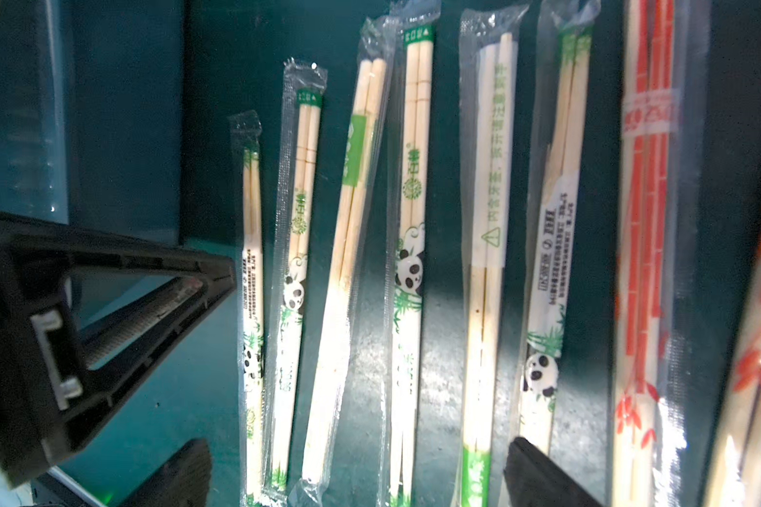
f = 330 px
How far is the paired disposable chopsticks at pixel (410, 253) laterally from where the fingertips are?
0.025 m right
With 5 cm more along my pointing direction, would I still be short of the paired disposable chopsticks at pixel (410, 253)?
Yes
